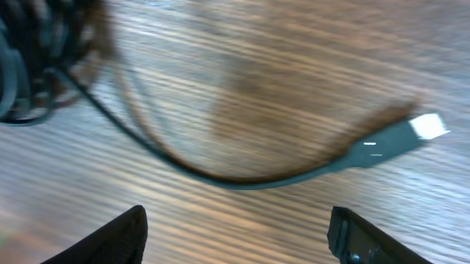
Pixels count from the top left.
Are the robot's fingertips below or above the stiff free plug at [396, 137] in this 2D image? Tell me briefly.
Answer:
The robot's fingertips appear below the stiff free plug at [396, 137] in the 2D image.
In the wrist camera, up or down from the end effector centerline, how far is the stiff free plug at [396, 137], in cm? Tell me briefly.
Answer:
Should be 2.8 cm up.
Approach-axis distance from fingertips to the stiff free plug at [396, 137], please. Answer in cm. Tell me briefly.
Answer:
Something like 1.2 cm.
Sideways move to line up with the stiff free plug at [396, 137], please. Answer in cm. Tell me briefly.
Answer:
5.6 cm right, approximately.
